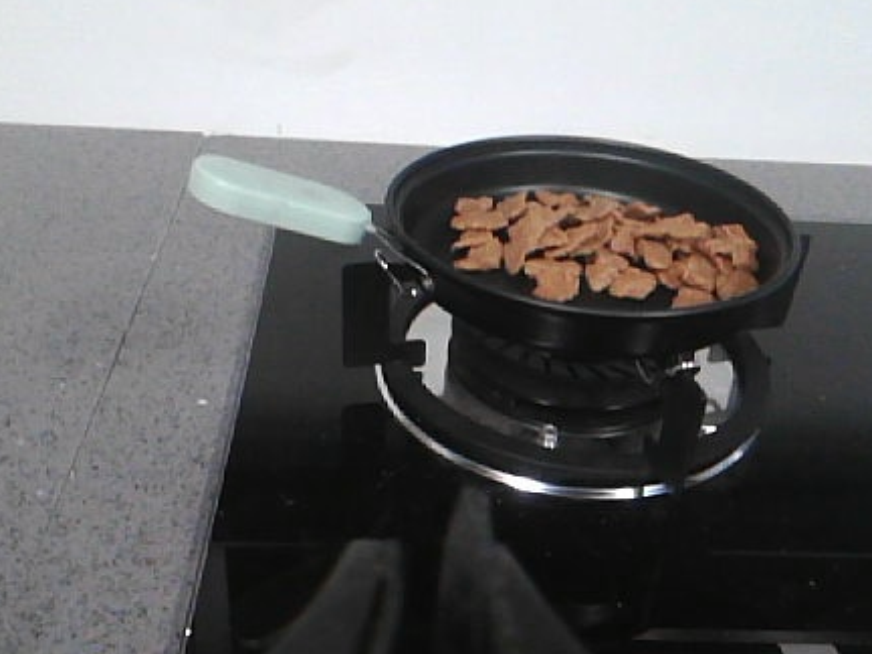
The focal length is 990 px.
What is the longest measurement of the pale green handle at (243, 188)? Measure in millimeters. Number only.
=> 65
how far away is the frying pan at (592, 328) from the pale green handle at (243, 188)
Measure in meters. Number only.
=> 0.130
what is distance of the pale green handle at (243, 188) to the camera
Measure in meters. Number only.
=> 0.342
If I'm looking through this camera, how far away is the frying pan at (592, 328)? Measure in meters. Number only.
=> 0.345
